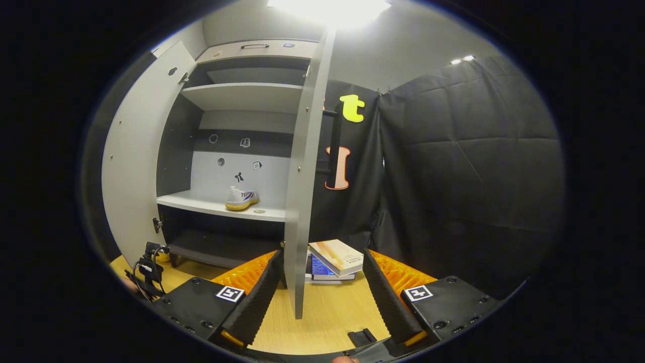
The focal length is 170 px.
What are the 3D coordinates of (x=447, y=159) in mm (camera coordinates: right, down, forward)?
(603, -139, 611)

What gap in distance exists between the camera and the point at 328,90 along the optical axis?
40.59 inches

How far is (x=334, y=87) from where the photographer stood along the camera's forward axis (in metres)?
1.044

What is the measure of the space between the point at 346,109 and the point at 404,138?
1.629 feet

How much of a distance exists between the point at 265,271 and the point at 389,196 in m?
1.090

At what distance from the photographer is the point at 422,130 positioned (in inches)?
29.59

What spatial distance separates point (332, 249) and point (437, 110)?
3.225ft

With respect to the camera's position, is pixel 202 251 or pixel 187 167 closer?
pixel 202 251

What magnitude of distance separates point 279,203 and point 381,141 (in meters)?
0.903

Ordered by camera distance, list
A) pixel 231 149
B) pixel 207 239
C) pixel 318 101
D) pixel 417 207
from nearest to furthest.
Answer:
pixel 318 101
pixel 207 239
pixel 231 149
pixel 417 207

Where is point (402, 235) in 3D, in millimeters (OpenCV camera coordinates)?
(506, 364, 897)

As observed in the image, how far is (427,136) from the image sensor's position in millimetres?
721

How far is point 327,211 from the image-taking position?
1092mm

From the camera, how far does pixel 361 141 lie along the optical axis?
1.132 meters

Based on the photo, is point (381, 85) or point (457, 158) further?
point (381, 85)

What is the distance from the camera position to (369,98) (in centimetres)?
113.1

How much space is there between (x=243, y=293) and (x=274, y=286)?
5.2 cm

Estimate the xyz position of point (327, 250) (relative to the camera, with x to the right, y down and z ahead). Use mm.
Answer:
(20, 345, 688)

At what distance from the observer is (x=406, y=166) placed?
2.943 feet

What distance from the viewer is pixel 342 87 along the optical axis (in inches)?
41.87

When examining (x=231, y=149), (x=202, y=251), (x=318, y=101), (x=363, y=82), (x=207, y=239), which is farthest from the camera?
(x=363, y=82)

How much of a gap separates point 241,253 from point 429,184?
92.8cm

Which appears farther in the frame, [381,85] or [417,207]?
[381,85]
